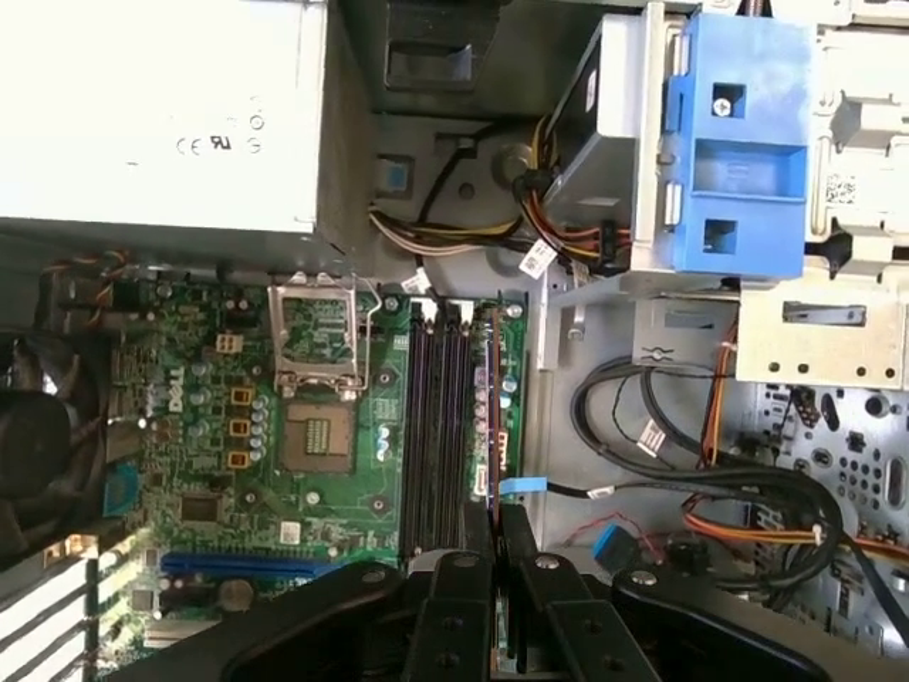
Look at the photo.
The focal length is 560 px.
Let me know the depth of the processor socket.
~324 mm
